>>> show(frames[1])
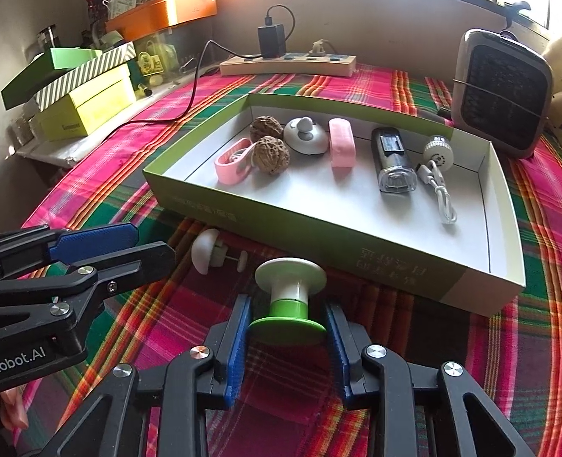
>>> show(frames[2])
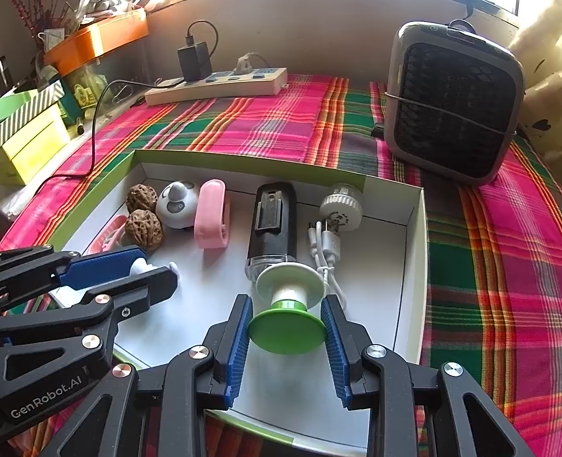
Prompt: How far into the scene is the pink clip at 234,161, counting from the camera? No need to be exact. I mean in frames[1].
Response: 0.19 m

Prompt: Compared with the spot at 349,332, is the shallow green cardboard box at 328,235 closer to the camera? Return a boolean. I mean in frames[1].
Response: False

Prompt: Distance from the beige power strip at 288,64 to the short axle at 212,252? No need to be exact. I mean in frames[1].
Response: 0.40 m

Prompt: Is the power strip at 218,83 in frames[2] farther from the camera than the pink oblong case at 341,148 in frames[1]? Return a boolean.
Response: True

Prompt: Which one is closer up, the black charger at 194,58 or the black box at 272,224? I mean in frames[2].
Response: The black box

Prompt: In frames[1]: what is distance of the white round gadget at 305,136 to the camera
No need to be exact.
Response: 0.20 m

